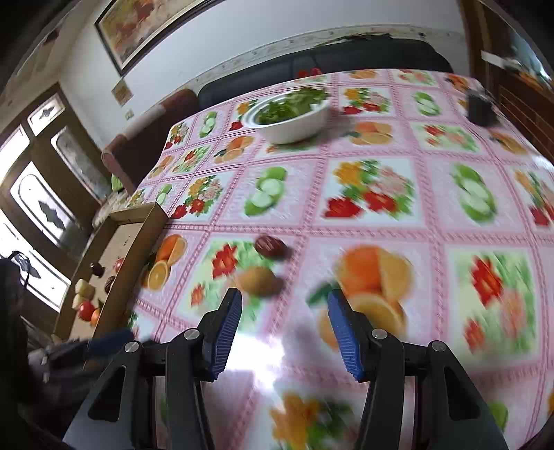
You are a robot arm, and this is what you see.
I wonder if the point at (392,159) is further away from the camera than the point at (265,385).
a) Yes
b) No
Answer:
a
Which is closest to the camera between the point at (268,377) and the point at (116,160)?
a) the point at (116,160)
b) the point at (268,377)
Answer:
b
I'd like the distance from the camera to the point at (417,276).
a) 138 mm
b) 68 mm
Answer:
a
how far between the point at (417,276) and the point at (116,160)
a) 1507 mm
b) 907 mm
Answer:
a
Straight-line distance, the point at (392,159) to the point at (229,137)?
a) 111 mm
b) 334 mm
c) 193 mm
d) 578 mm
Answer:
b
